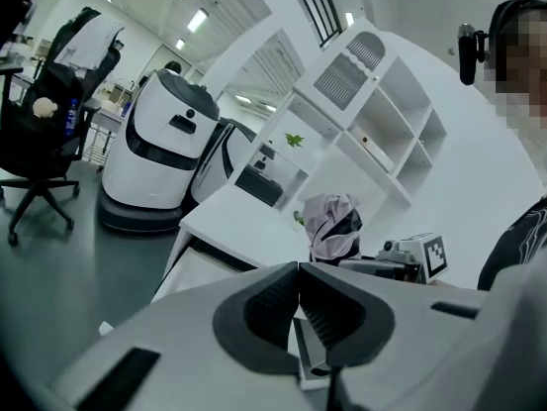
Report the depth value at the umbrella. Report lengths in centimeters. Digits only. 19.8
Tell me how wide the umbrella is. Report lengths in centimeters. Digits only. 8.4
